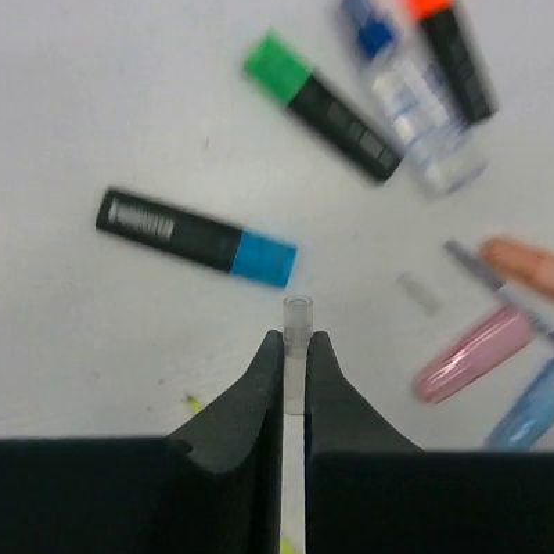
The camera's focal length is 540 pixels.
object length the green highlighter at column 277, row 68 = 4.1 in
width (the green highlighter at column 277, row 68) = 0.9 in
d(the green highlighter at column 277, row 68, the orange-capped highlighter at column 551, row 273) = 8.3 in
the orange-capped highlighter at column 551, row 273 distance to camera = 13.6 in
